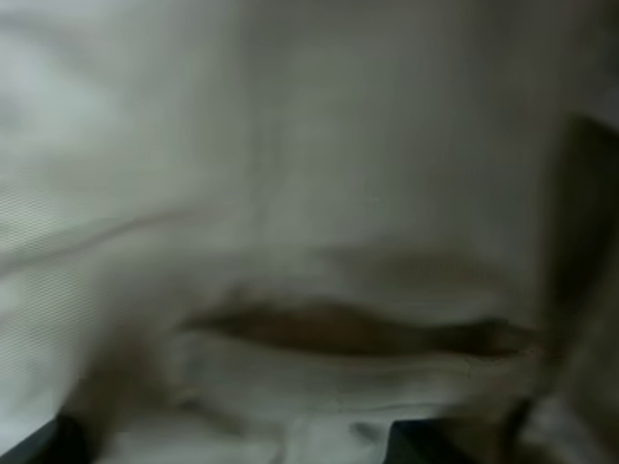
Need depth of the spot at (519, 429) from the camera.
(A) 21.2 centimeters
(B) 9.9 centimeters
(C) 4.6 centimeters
(B)
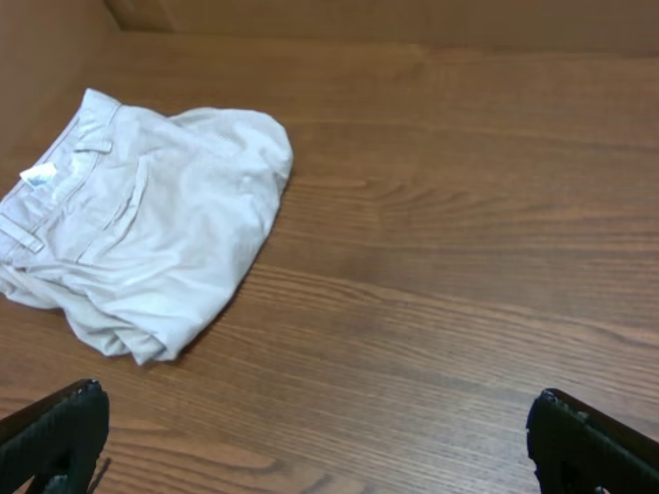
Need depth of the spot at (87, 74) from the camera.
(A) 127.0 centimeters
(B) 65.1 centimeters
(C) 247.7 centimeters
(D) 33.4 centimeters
(B)
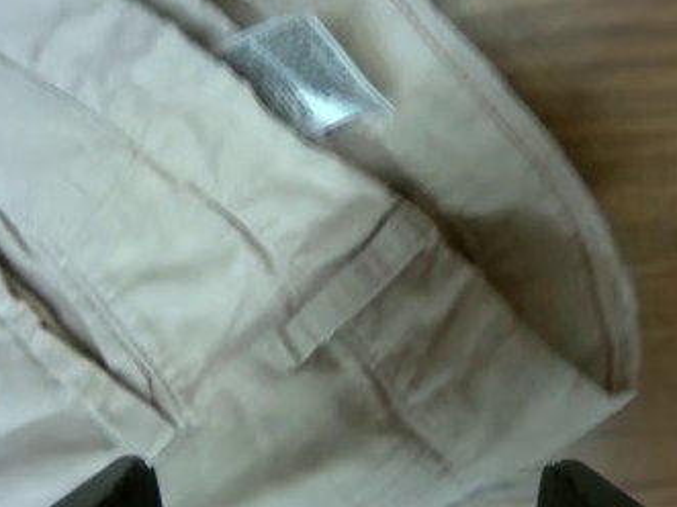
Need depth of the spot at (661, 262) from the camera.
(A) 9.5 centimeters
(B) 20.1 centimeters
(B)
